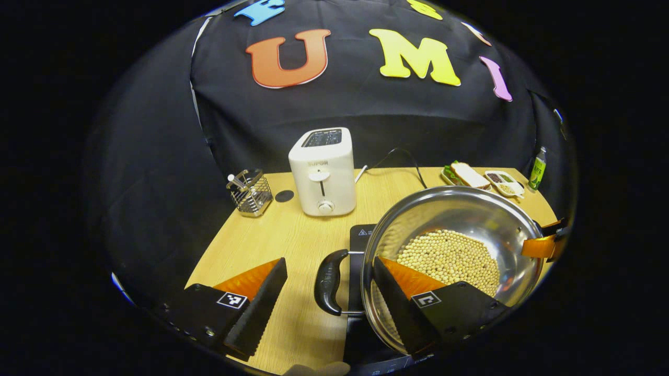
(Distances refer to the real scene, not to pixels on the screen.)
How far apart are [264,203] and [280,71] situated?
0.474 meters

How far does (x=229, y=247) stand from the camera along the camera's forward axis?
288 mm

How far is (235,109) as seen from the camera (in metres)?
0.453

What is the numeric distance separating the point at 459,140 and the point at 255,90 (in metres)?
0.772

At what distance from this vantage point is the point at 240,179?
0.375 metres

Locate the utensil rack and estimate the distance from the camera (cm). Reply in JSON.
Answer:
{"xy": [252, 194], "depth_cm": 34.1}

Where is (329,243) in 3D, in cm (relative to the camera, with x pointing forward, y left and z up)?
(29.0, 0.6, -10.7)

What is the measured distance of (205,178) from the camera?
0.497 m

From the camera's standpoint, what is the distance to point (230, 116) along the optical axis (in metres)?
0.466

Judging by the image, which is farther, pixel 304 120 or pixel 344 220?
pixel 304 120

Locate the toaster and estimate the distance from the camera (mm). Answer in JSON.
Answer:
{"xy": [323, 169], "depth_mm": 276}

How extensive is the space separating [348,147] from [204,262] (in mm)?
402

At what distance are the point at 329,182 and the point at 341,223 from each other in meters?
0.102

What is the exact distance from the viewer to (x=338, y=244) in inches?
11.20

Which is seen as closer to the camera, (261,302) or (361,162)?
(261,302)

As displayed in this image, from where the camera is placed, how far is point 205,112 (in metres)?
0.430

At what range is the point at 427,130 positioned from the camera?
483 millimetres

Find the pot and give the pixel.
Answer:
[486, 219]

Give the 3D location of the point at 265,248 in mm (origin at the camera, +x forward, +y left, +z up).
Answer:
(286, 129, -126)

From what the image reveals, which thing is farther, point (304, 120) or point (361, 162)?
point (361, 162)
